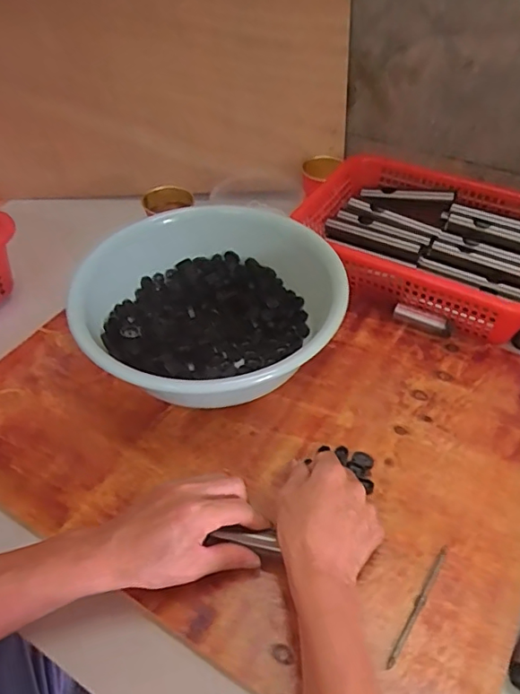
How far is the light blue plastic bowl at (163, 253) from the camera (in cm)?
62.0
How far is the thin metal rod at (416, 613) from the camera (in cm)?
45.1
